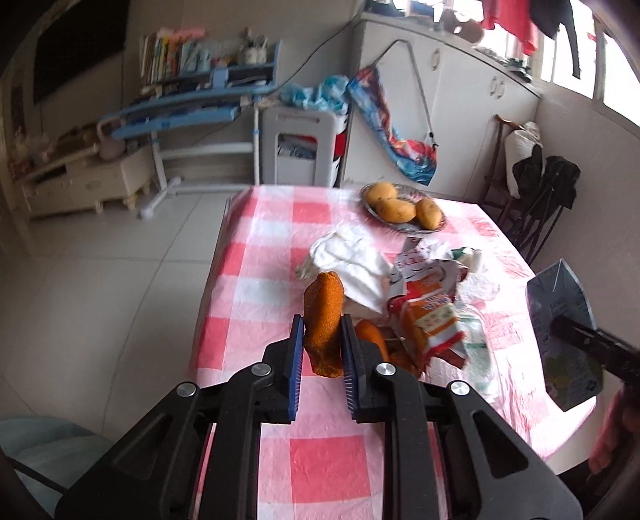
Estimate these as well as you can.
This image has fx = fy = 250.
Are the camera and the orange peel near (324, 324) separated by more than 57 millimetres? yes
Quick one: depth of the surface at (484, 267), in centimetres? It's about 25.8 centimetres away.
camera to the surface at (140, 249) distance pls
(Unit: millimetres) Close to 856 millimetres.
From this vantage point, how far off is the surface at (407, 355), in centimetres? Its depth is about 18.3 centimetres.
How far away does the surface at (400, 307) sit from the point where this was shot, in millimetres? Maybe 202 millimetres.
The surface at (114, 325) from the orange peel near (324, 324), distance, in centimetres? Somewhere around 84.9 centimetres.
